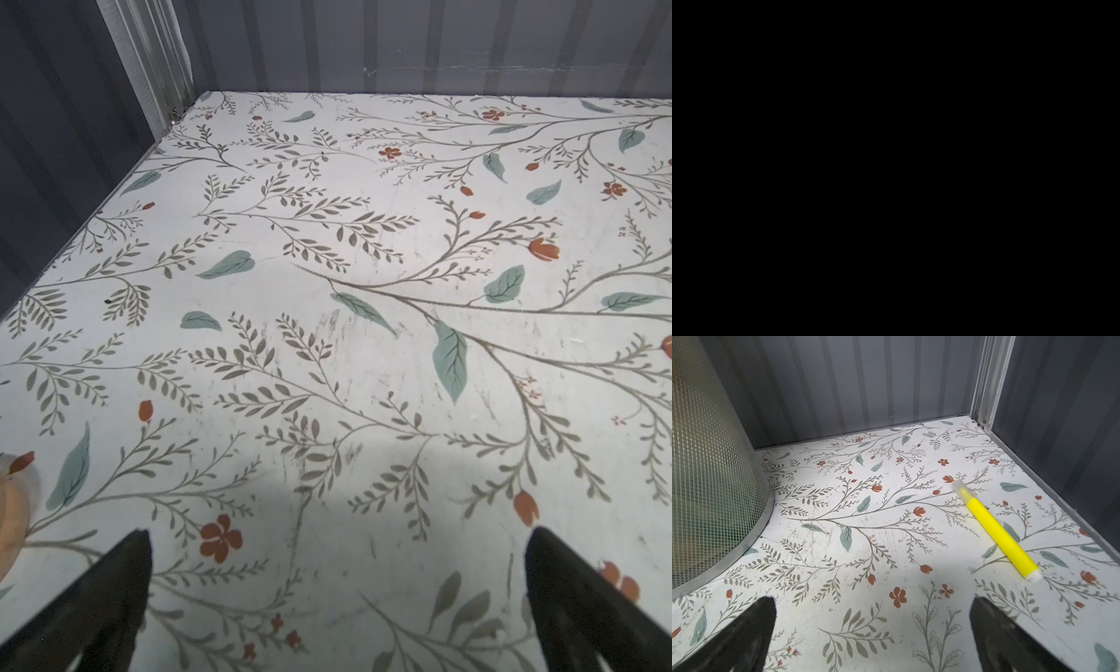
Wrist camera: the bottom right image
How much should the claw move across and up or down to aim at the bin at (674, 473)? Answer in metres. Left by 0.174 metres and up by 0.022 metres.
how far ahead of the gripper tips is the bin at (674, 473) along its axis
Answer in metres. 0.107 metres.
